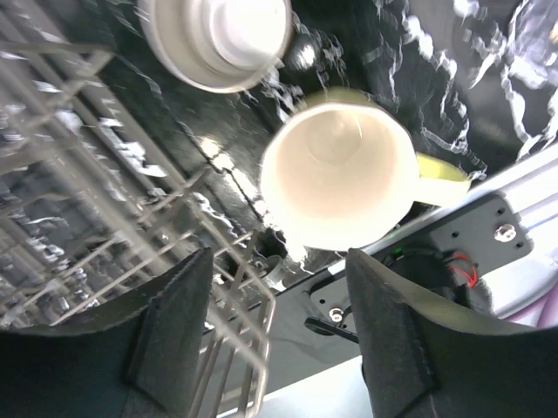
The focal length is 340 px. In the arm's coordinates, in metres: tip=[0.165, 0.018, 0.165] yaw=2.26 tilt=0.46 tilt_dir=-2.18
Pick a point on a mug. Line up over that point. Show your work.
Mug: at (343, 176)
Spot straight below the gripper: (290, 210)
Error right in the image ≈ 0.032 m
Error up in the image ≈ -0.002 m
Image right, in the arm's axes = (cos(yaw), sin(yaw)) = (cos(2.26), sin(2.26)) = (-0.636, 0.772)
Image up, in the arm's axes = (-sin(yaw), cos(yaw)) = (-0.772, -0.636)
Move = error right × image right + error up × image up = 0.032 × (-0.636, 0.772) + (-0.002) × (-0.772, -0.636) = (-0.019, 0.026) m
Goal = tip + move = (0.165, 0.018) + (-0.019, 0.026) = (0.146, 0.044) m
Length of the move = √((-0.019)² + 0.026²) = 0.032 m
Lined up before the move (within 0.02 m)? 0.032 ≥ 0.02, so no
